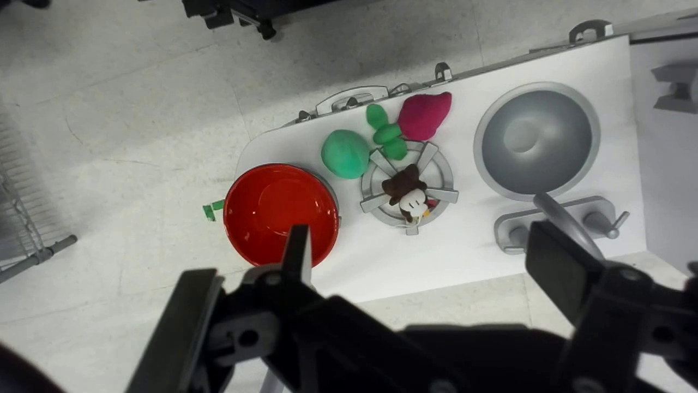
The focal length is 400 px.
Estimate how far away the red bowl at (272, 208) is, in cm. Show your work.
True span ≈ 16.0 cm
Opposite edges: (223, 214), (338, 215)
Span in pixels = √((338 - 223)² + (215 - 214)²) = 115 px
Depth = focal length × true span / span in pixels = 400 × 16.0 / 115 = 55.7 cm
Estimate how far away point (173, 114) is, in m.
1.087
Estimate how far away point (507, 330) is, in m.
0.096
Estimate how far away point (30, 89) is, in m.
1.113
